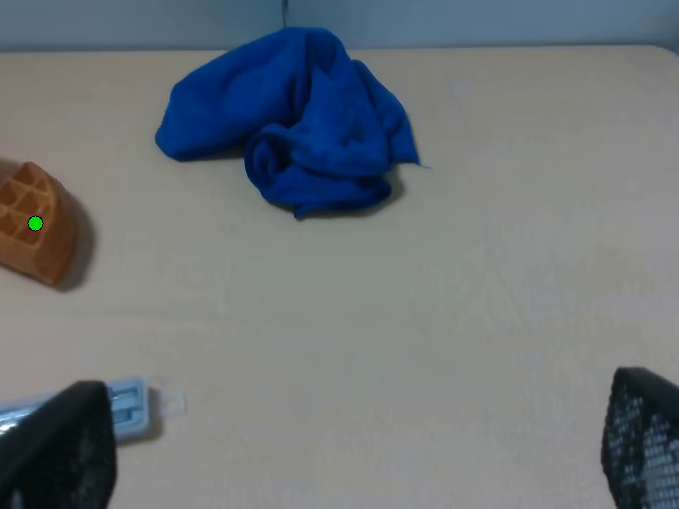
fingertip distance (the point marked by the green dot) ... 40 cm.
